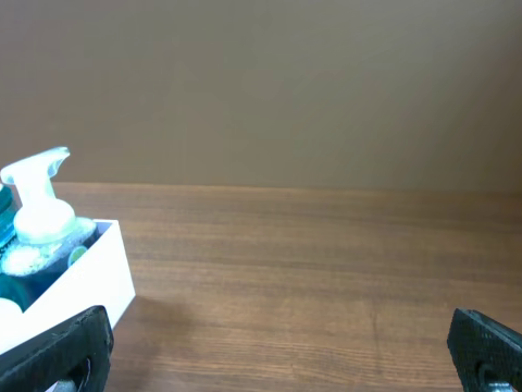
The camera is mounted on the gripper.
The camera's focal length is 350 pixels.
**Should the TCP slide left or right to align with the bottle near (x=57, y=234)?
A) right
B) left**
B

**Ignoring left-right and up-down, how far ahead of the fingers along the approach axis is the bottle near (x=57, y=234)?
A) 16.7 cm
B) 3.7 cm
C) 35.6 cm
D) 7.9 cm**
A

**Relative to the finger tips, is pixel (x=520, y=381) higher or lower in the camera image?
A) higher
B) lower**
B

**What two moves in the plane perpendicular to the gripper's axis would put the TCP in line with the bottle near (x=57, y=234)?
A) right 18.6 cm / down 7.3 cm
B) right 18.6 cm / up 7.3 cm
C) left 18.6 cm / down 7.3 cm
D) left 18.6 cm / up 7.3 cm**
C

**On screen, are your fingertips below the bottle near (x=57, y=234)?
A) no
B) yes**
B

